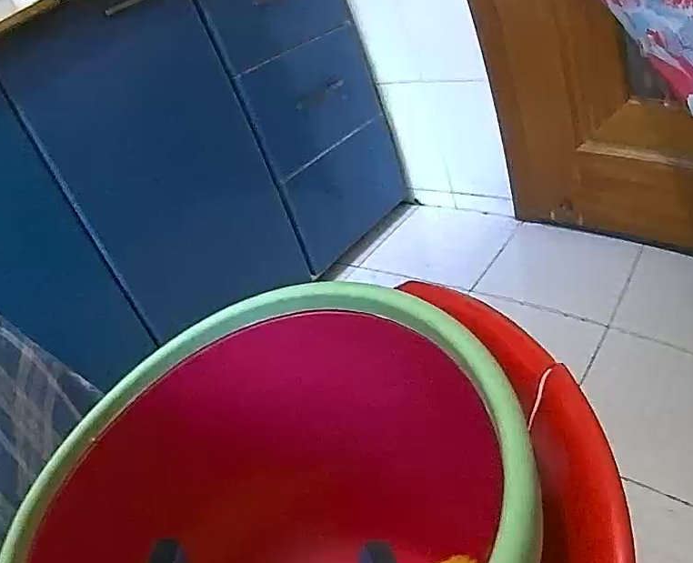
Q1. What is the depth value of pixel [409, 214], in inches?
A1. Approx. 57 inches

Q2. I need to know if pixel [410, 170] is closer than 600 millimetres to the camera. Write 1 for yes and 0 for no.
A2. 0

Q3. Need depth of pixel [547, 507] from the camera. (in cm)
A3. Approx. 24 centimetres

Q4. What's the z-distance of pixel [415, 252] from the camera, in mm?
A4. Approx. 1296 millimetres

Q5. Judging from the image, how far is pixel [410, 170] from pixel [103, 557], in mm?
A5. Approx. 1274 millimetres

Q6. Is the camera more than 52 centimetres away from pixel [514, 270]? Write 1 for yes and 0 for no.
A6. 1

